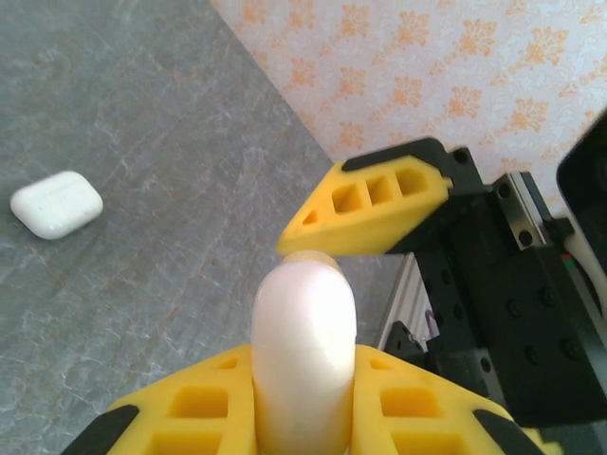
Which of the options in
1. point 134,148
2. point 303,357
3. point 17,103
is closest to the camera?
point 303,357

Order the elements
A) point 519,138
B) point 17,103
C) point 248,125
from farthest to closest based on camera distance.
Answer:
point 519,138, point 248,125, point 17,103

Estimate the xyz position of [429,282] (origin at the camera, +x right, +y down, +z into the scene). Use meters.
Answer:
(0.062, 0.026, 0.177)

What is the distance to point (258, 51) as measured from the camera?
0.687 meters

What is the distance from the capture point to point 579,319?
11.2 cm

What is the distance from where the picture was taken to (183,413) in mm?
68

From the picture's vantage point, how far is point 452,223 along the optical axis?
0.518 ft

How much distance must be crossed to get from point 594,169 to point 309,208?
0.273 ft

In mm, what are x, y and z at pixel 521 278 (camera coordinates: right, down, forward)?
(76, 17, 127)

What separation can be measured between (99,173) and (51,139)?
0.046 metres

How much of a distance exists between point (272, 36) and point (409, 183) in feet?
2.054

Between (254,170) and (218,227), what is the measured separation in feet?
0.406

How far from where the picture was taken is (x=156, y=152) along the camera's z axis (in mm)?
399

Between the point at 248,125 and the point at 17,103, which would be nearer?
the point at 17,103

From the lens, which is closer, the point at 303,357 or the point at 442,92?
the point at 303,357

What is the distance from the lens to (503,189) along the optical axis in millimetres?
144

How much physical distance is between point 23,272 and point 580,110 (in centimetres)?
69.7

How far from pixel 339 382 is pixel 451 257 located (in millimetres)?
114

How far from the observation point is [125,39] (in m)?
0.445

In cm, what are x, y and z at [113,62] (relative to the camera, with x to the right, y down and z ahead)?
(-20.9, -18.7, 41.6)

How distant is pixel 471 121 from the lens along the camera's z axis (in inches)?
23.62

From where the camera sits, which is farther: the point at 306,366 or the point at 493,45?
the point at 493,45

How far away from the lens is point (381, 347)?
1.712 feet
